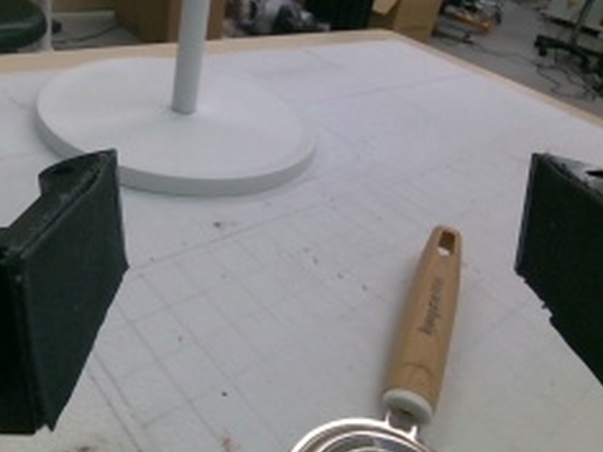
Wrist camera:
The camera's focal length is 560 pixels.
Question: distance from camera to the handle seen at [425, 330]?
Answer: 24.8 cm

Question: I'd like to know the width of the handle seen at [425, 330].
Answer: 2.3 cm

